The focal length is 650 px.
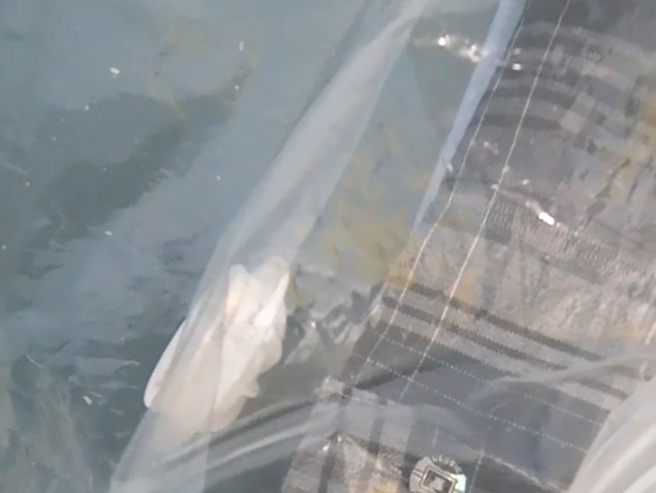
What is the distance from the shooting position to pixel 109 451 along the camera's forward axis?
0.180 m

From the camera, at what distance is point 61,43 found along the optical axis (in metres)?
0.212

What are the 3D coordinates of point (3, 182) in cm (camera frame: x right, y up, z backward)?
(-8.8, 1.4, -20.3)

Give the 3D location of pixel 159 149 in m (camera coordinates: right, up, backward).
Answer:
(-0.045, 0.023, -0.200)

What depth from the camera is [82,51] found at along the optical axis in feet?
0.692

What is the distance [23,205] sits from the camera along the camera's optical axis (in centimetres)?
20.1

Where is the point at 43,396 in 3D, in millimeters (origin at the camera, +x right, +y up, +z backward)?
(-75, -40, -186)

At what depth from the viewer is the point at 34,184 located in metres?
0.202

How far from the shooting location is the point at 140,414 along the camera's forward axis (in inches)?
7.20

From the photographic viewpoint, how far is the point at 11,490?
181 millimetres

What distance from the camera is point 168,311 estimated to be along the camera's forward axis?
188 millimetres

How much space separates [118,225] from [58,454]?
0.198 ft

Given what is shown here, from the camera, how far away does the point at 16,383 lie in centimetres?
18.8
